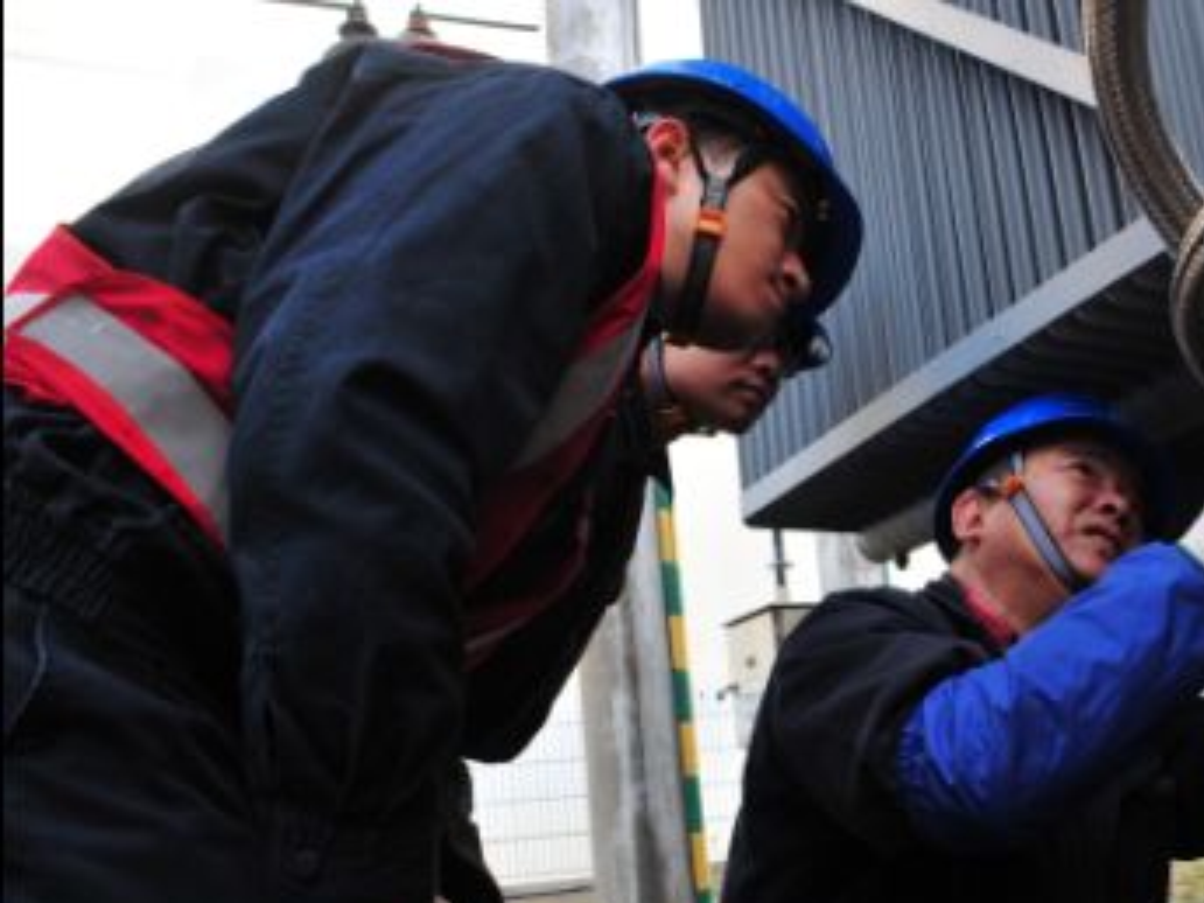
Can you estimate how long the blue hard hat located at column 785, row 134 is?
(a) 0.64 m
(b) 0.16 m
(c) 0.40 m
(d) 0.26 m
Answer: d
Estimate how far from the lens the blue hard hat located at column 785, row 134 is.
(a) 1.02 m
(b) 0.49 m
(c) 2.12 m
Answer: c
